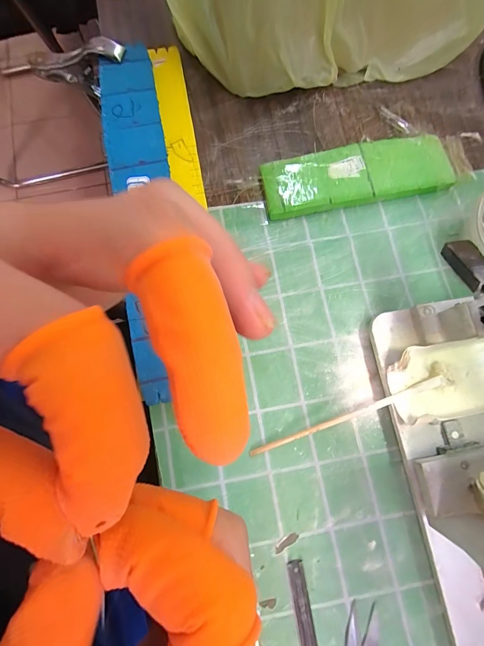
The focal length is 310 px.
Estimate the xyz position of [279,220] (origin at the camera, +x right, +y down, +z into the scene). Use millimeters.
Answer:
(36, -97, 290)

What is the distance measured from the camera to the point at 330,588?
228 mm

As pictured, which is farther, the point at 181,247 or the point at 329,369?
the point at 329,369

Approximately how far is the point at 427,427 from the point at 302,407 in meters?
0.093

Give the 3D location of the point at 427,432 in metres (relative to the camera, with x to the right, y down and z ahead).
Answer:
(0.140, 0.083, 0.232)

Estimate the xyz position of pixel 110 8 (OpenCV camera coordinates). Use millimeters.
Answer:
(-155, -370, 360)

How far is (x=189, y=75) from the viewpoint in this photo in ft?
1.074

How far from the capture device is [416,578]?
230 mm

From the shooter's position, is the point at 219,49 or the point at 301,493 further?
the point at 219,49

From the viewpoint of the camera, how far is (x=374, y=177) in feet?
0.951

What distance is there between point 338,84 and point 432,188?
151 millimetres

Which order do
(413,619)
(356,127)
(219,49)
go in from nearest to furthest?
1. (413,619)
2. (219,49)
3. (356,127)

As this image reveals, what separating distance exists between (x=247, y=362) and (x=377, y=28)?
335 millimetres

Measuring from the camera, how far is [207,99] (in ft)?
1.052

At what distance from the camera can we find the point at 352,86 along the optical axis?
32.6 centimetres

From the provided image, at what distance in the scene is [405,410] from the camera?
0.758ft

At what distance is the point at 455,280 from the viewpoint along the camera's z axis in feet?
0.927

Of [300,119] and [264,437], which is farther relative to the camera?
[300,119]

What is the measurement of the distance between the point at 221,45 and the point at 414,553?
18.13 inches

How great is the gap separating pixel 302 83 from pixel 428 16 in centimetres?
12.5

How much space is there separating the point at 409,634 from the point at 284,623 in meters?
0.091

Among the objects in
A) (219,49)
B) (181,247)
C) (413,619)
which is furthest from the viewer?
(219,49)

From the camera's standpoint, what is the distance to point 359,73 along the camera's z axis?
0.320 metres
